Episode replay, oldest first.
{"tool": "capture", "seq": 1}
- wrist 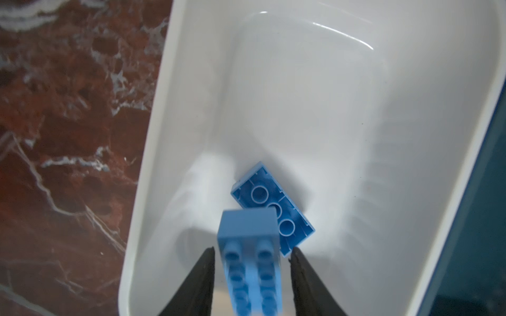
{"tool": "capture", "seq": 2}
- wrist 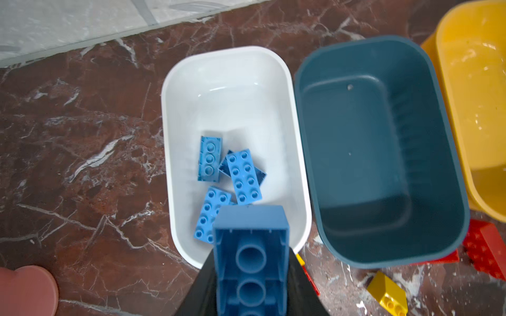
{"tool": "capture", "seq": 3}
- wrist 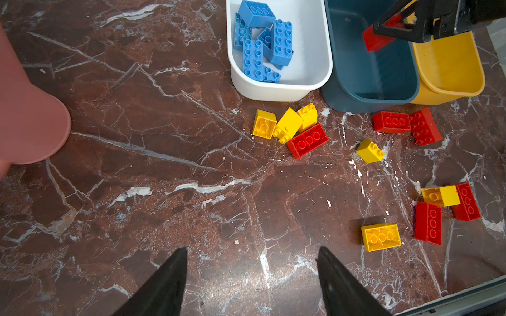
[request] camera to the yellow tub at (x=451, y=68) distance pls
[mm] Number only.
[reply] 388
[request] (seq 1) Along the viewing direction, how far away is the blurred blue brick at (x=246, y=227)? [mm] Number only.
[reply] 89
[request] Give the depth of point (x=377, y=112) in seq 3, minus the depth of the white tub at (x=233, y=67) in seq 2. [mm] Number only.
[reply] 94
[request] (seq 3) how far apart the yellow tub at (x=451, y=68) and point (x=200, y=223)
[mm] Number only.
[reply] 596
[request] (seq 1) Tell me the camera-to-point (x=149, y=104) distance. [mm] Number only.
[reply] 146
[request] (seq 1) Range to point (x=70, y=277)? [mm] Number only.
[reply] 161
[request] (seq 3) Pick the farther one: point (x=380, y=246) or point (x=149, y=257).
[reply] point (x=380, y=246)
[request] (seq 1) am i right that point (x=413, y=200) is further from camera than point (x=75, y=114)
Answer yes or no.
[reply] No.
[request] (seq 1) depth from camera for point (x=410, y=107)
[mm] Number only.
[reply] 125
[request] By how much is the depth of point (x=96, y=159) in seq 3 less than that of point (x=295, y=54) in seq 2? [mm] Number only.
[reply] 39
